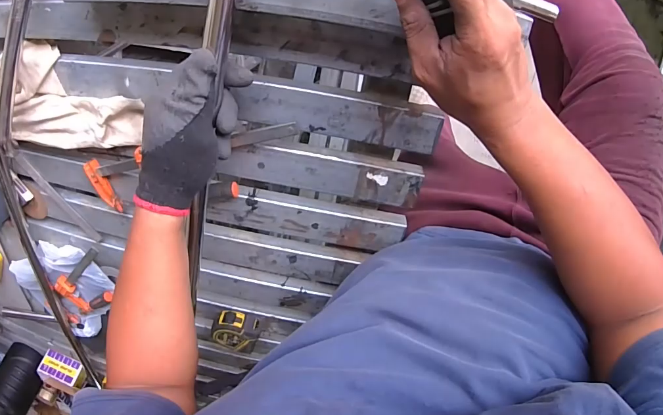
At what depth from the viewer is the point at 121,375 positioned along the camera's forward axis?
1.156ft

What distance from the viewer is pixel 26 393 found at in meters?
0.78

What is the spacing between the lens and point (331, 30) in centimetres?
37.1

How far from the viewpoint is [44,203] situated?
0.54 meters

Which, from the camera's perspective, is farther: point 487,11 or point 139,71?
point 139,71

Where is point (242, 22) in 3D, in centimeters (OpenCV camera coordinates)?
(-8.6, -18.5, 36.8)

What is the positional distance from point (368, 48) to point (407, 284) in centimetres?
22.7

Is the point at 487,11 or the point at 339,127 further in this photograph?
the point at 339,127

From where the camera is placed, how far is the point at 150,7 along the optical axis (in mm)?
357

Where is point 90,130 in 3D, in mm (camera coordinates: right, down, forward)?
(-296, -92, 430)

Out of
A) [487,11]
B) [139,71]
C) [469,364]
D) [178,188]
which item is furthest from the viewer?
[139,71]

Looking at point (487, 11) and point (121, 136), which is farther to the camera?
point (121, 136)

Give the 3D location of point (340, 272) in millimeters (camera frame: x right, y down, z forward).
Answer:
(13, 91, 566)

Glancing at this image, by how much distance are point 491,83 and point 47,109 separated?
0.50 metres

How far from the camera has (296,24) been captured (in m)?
0.37

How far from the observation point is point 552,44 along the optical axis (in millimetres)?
563

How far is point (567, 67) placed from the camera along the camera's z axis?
0.53 m

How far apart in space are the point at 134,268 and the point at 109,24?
26.8cm

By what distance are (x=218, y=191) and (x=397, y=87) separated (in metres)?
0.24

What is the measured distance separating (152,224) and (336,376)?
213mm

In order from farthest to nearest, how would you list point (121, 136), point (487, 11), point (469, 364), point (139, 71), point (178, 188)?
1. point (121, 136)
2. point (139, 71)
3. point (178, 188)
4. point (469, 364)
5. point (487, 11)

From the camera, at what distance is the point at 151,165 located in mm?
333

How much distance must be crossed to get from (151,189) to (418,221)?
36.7 cm
